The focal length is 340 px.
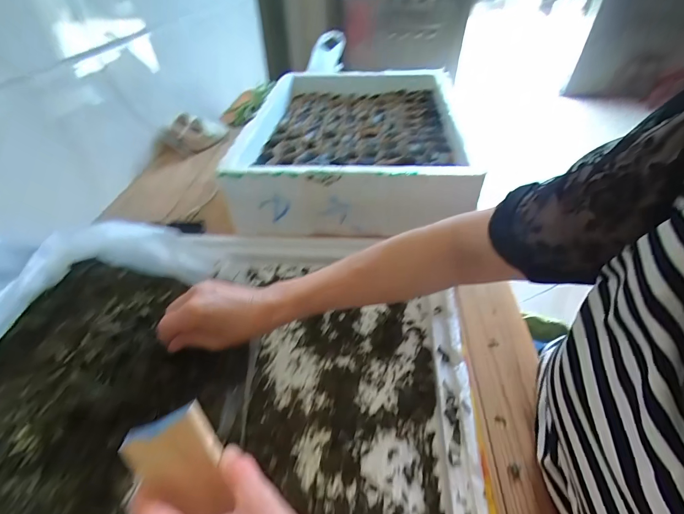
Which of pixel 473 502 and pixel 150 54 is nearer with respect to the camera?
pixel 473 502

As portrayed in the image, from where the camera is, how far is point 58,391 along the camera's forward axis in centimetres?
31.1

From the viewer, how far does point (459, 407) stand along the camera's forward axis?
13.06 inches

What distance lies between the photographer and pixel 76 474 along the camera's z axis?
29.4 centimetres

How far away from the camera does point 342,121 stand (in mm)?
666

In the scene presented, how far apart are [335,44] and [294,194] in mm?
1074

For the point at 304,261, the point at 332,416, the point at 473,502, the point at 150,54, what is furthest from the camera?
the point at 150,54

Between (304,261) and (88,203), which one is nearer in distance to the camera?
(304,261)

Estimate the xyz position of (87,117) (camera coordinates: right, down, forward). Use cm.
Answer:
(-48.1, -26.3, 63.4)

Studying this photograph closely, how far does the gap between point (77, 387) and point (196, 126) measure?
0.680 meters

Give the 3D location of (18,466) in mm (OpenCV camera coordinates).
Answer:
(-270, 174, 280)

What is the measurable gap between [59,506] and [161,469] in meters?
0.133

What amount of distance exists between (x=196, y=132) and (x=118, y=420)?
27.48 inches

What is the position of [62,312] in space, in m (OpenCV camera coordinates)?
(-0.323, 0.065, 0.388)

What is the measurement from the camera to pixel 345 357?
403mm

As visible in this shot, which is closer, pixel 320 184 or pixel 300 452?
pixel 300 452

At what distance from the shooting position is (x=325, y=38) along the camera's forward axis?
122.8 cm

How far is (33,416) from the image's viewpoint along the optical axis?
0.298m

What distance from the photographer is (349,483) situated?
0.311 meters

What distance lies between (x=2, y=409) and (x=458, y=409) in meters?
0.428

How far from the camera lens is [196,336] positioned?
1.086 ft

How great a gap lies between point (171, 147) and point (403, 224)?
55.1 cm

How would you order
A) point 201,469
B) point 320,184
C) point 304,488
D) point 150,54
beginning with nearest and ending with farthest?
1. point 201,469
2. point 304,488
3. point 320,184
4. point 150,54
